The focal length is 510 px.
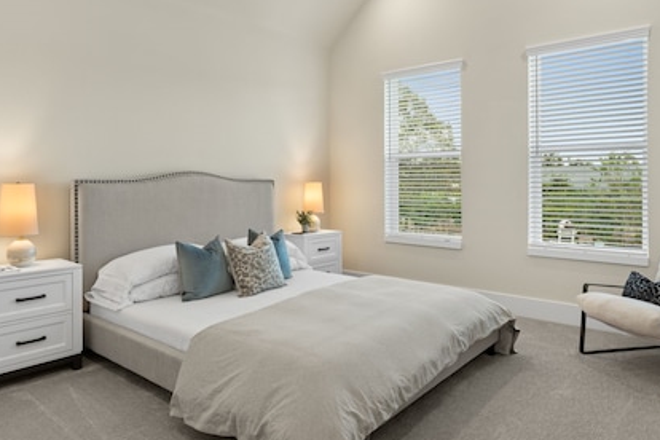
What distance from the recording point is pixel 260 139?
17.1ft

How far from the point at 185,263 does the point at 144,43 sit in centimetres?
193

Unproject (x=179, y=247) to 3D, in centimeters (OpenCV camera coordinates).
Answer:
(-106, 19, 360)

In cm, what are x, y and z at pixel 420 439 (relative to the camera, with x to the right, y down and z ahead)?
(44, 106, 256)

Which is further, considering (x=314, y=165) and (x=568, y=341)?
(x=314, y=165)

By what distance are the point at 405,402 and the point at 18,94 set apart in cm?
320

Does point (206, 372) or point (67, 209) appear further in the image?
point (67, 209)

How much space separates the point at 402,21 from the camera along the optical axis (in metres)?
5.32

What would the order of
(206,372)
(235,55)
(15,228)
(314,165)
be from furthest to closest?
1. (314,165)
2. (235,55)
3. (15,228)
4. (206,372)

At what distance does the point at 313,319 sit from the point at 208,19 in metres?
3.15

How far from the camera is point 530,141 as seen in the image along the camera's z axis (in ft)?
15.0

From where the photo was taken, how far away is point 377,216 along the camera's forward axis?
5703 mm

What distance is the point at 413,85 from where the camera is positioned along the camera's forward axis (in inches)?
210

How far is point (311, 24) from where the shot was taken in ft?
18.0

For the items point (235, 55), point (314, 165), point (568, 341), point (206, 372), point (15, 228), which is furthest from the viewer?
point (314, 165)

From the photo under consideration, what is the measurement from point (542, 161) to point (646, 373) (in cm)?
191

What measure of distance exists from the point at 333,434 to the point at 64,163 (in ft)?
9.52

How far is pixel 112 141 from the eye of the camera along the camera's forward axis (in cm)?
399

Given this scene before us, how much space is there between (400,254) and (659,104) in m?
2.70

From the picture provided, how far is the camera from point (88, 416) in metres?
2.77

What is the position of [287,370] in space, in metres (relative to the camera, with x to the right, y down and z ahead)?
(-0.18, 0.64, 2.24)

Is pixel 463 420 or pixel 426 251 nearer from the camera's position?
pixel 463 420

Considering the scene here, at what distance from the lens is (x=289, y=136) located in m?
5.53
